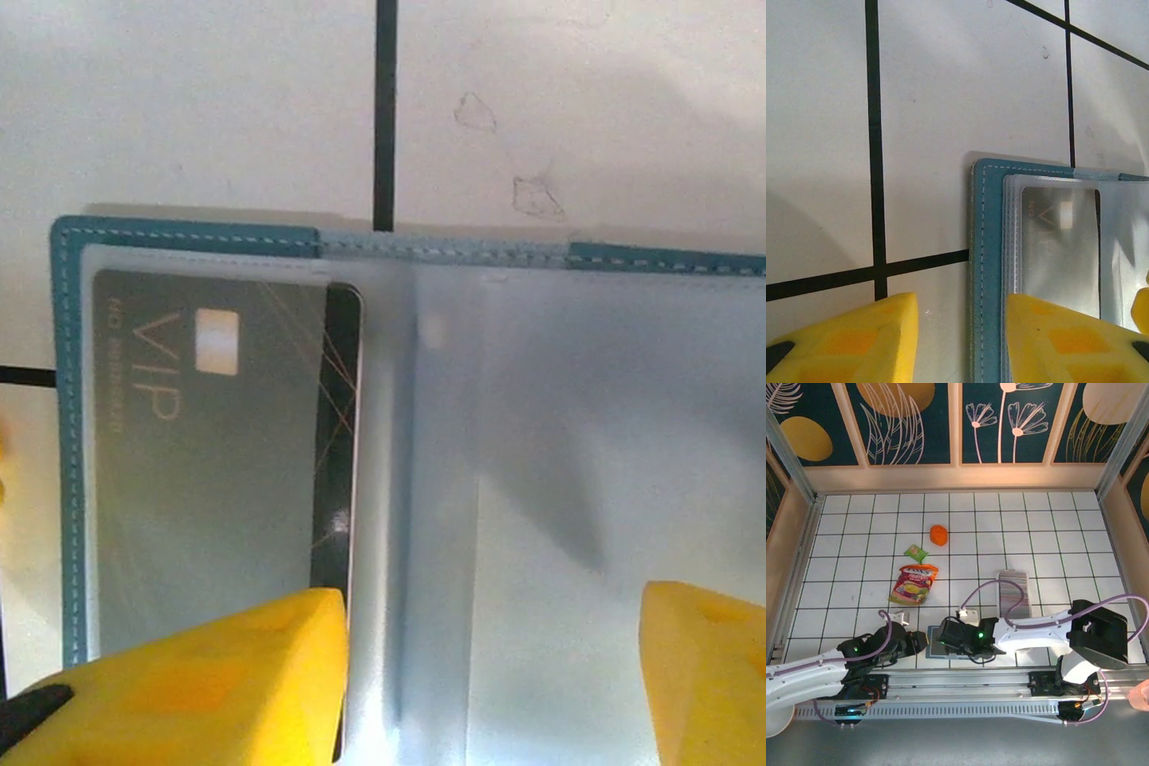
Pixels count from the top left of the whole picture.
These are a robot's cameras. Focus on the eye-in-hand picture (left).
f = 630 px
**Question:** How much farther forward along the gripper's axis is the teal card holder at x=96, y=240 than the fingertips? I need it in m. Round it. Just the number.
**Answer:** 0.05

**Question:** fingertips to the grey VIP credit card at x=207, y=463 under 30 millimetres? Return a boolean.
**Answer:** False

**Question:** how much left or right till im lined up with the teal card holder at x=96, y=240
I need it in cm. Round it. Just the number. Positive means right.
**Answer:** -8

